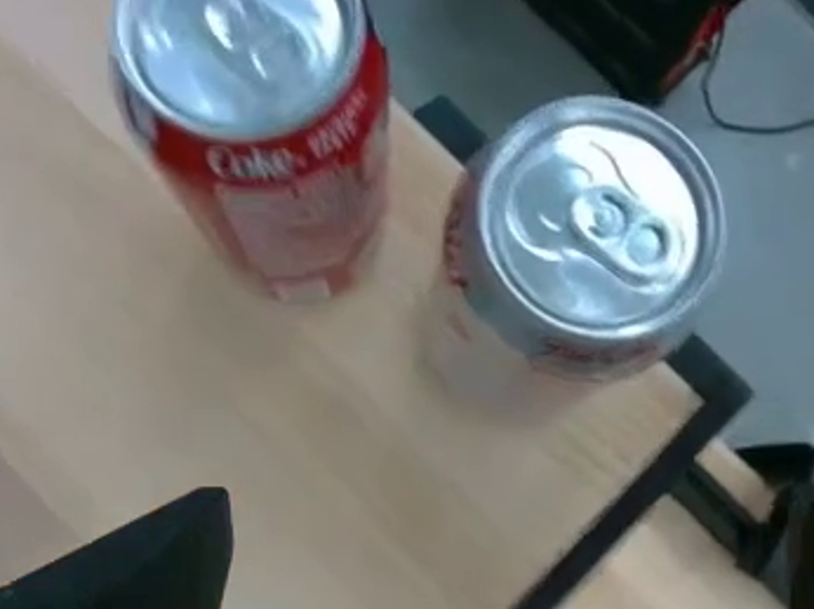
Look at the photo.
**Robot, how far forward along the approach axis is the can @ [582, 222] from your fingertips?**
7.0 cm

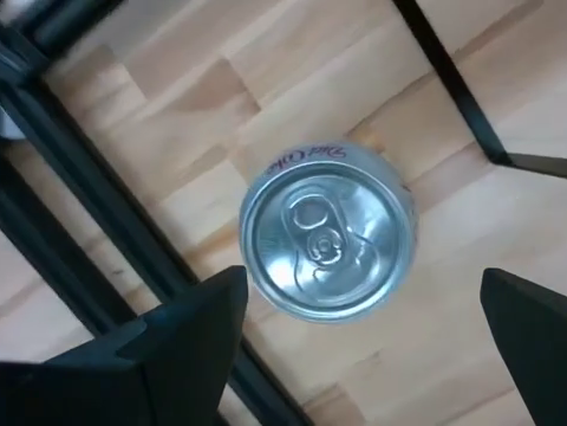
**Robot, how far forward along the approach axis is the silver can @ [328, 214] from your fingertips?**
1.8 cm

